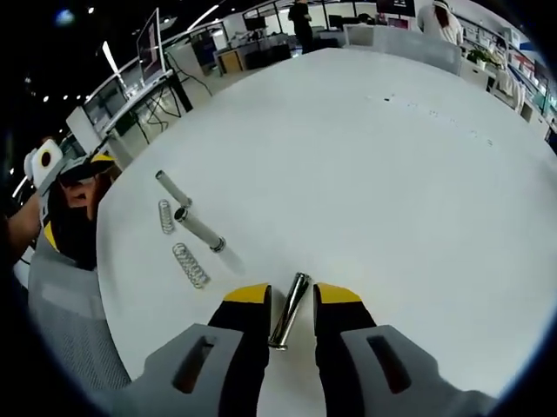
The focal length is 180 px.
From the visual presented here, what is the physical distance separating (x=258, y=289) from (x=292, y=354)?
6.0 cm

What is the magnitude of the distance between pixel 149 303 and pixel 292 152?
24.7cm

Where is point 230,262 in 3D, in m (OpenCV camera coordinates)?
(-0.049, 0.050, 0.151)

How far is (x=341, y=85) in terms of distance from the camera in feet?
1.064

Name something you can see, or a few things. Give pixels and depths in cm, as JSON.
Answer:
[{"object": "short steel pin", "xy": [291, 314], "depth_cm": 10.8}]

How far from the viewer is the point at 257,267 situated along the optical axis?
0.144 metres

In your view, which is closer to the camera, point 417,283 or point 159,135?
point 417,283

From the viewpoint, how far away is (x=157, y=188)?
0.254 metres

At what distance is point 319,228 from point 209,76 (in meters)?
5.508

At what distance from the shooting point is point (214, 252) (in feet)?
0.527

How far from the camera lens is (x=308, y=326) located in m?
0.108

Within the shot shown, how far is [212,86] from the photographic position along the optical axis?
128.20 inches

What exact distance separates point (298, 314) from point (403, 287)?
0.262 feet

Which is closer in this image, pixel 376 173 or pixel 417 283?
pixel 417 283

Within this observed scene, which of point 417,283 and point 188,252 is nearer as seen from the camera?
point 417,283

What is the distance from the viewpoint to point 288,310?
0.109m

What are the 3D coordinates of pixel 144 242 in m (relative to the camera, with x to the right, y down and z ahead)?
(-0.190, 0.050, 0.192)

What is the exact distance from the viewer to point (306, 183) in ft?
0.600
